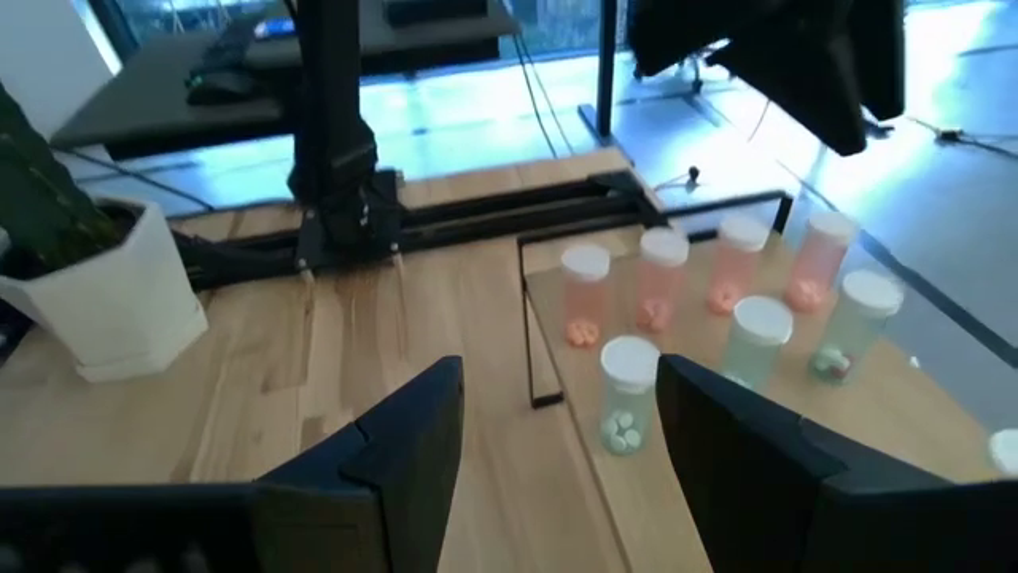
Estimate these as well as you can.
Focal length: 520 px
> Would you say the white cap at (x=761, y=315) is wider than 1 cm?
yes
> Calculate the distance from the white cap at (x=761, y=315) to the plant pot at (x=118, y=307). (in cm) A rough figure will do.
That's roughly 52 cm.
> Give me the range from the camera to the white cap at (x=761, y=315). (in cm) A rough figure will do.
Somewhere near 24 cm.
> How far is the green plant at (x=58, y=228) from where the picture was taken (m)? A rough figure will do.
The camera is 0.43 m from the green plant at (x=58, y=228).
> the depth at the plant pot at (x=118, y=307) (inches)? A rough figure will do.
Roughly 18 in.
